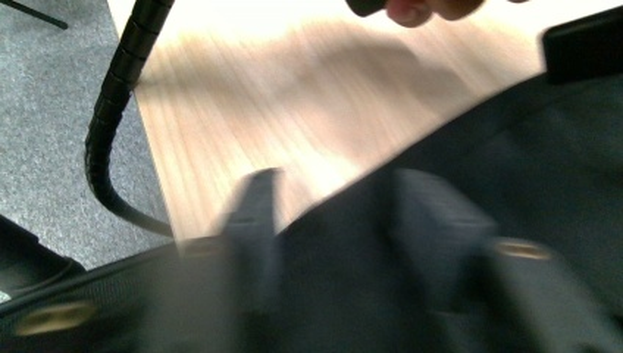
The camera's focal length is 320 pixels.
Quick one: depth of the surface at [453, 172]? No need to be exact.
About 5 inches
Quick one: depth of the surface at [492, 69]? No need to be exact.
About 7 inches
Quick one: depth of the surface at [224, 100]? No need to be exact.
About 6 inches
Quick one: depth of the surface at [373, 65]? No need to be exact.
About 7 inches
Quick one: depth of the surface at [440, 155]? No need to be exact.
About 6 inches
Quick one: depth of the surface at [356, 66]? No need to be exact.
About 7 inches
